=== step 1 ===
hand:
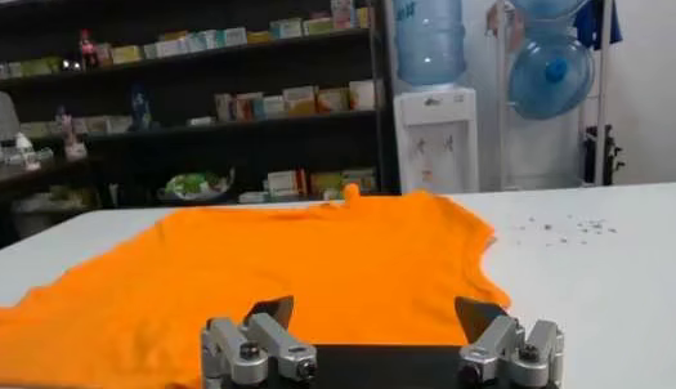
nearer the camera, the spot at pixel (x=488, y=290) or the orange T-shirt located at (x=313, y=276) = spot at pixel (x=488, y=290)
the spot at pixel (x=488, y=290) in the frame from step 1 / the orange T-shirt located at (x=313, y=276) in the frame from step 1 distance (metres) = 0.2
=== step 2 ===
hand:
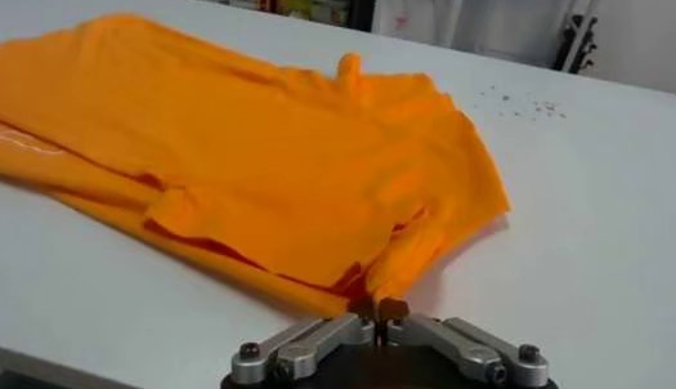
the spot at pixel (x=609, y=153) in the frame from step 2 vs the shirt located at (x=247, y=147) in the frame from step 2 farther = spot at pixel (x=609, y=153) in the frame from step 2
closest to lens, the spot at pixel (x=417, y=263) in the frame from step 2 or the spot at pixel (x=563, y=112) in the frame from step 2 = spot at pixel (x=417, y=263) in the frame from step 2
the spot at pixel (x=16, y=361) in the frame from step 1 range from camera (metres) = 0.4
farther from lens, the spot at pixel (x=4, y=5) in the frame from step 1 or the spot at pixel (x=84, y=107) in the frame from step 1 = spot at pixel (x=84, y=107) in the frame from step 1
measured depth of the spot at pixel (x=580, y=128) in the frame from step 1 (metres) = 1.8
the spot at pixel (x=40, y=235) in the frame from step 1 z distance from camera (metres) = 0.7
